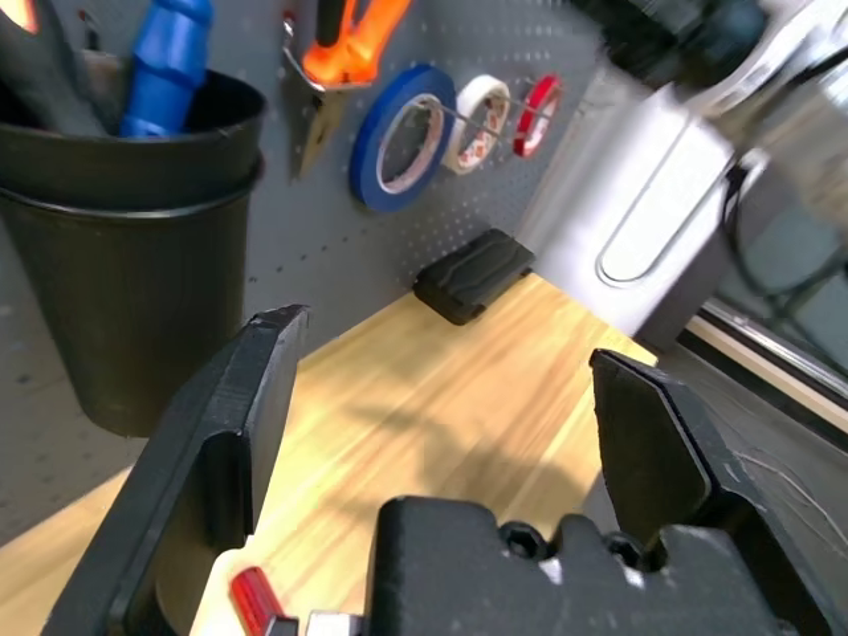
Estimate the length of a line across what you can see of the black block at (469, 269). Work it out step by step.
True span ≈ 8.7 cm
Opposite edges: (453, 251), (496, 299)
Span in pixels = √((496 − 453)² + (299 − 251)²) = 64 px
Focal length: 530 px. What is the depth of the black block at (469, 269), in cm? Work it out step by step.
Depth = focal length × true span / span in pixels = 530 × 8.7 / 64 = 72.0 cm
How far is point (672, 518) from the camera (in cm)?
9.0
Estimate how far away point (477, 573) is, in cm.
5.9
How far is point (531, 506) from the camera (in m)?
0.47
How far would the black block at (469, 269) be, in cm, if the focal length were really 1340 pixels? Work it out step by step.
Depth = focal length × true span / span in pixels = 1340 × 8.7 / 64 = 182.2 cm
